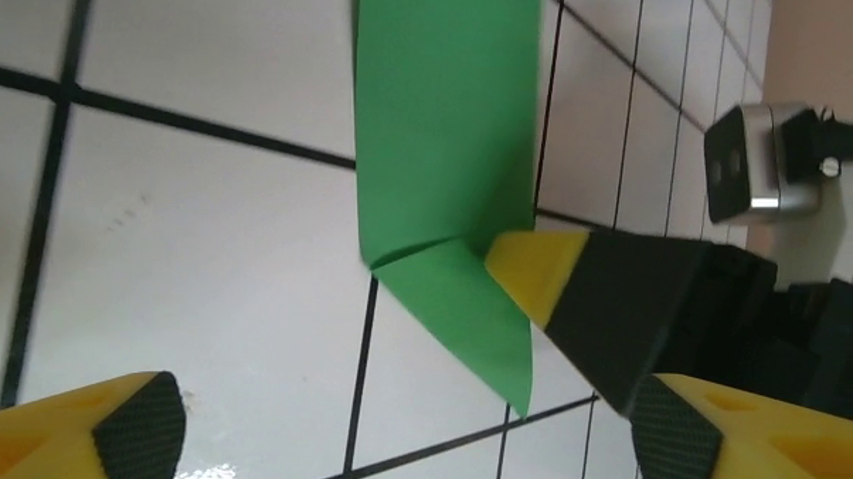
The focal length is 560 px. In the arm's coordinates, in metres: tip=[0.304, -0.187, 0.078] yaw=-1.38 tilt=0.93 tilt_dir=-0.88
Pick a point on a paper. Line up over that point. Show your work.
Paper: pixel (444, 92)
Going straight down, the gripper lands at: (195, 320)
Gap right in the picture ≈ 0.093 m
Gap up in the picture ≈ 0.065 m
Picture right, in the arm's axes = (cos(yaw), sin(yaw)) = (cos(-1.38), sin(-1.38)) = (0.190, -0.982)
Picture up, in the arm's axes = (-sin(yaw), cos(yaw)) = (0.982, 0.190)
Move = gap right × picture right + gap up × picture up = 0.093 × (0.190, -0.982) + 0.065 × (0.982, 0.190) = (0.082, -0.079) m
Target = tip + move = (0.304, -0.187) + (0.082, -0.079) = (0.386, -0.266) m
Distance to move = √(0.082² + (-0.079)²) = 0.114 m
Already lined up (within 0.02 m)? 0.114 ≥ 0.02, so no
